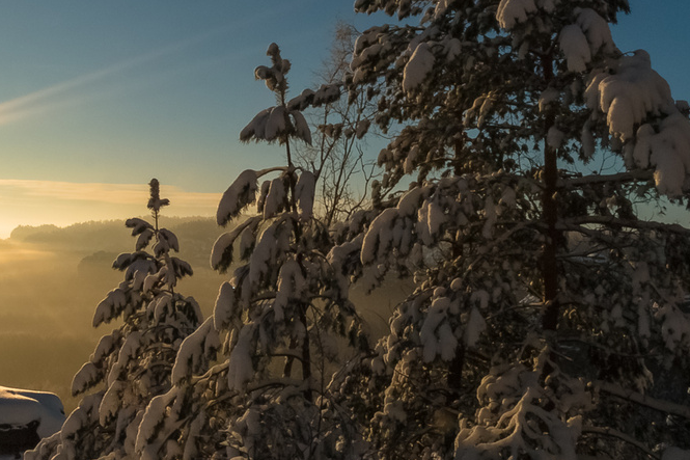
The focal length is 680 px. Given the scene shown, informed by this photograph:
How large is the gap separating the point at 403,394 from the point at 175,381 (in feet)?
8.05

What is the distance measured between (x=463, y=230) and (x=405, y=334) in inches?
50.7

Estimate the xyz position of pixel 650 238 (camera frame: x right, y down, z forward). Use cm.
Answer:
(317, 4, 756)

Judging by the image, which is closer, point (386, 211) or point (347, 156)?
point (386, 211)

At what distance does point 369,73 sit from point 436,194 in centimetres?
198

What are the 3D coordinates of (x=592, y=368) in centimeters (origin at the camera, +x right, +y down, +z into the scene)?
(272, 149, 811)

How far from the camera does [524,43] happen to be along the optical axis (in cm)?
705

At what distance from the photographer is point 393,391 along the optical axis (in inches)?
304

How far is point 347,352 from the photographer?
25.9 ft

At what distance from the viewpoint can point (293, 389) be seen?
270 inches

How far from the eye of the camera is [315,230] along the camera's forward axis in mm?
7819

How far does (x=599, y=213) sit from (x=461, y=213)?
2.16m

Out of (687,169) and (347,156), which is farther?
(347,156)

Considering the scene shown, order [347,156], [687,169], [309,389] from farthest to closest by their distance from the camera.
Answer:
[347,156] → [309,389] → [687,169]

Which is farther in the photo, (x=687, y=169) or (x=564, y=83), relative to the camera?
(x=564, y=83)

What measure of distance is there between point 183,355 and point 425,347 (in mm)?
2486

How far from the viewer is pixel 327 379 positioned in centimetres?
804

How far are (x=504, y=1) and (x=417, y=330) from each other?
3.44m

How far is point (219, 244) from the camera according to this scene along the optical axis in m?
7.74

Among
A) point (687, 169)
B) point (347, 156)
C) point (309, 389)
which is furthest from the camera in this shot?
point (347, 156)

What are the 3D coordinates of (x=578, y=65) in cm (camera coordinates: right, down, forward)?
(206, -150, 623)

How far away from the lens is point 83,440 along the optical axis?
10407 mm

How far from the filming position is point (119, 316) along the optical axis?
1186 centimetres
